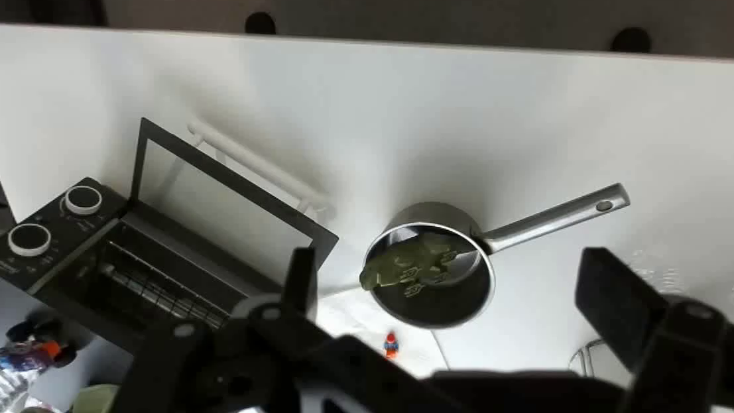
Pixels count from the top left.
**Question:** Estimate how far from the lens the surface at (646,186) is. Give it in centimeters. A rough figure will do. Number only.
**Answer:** 54

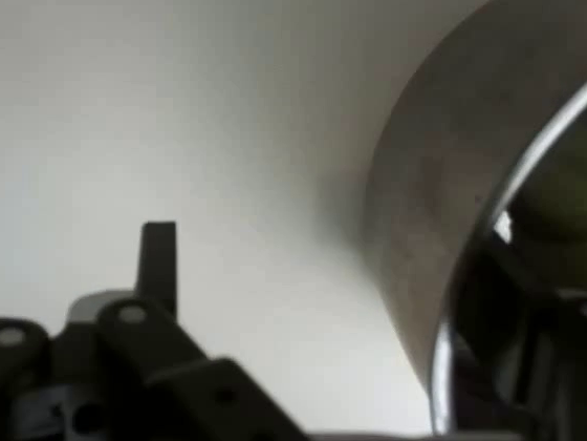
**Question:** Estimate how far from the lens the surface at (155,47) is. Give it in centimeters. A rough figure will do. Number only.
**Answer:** 20

